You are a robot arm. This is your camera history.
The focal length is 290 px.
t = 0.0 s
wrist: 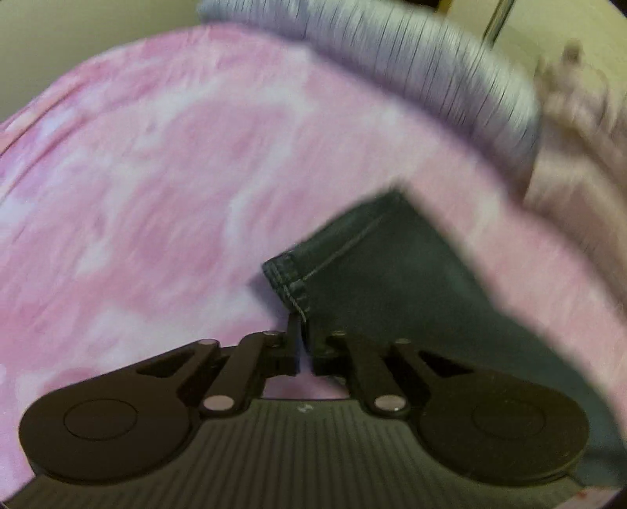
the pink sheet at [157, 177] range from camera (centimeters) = 19.3
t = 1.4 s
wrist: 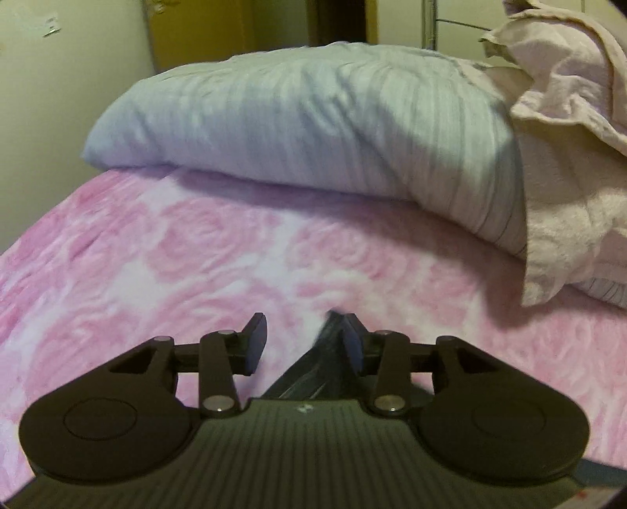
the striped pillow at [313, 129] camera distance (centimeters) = 22.2
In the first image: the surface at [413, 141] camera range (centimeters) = 29.8
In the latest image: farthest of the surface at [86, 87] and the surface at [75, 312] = surface at [86, 87]
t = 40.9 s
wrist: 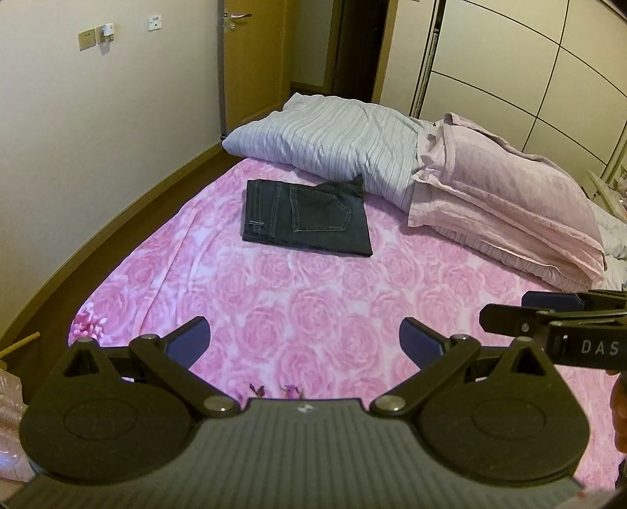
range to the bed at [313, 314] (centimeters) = 60.1
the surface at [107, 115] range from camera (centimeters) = 108.3
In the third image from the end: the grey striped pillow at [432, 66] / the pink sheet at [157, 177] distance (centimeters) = 36.0
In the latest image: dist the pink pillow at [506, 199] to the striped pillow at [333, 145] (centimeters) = 52.8
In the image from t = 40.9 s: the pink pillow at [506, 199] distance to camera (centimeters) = 64.6
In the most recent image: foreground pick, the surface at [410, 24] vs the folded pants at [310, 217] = folded pants at [310, 217]
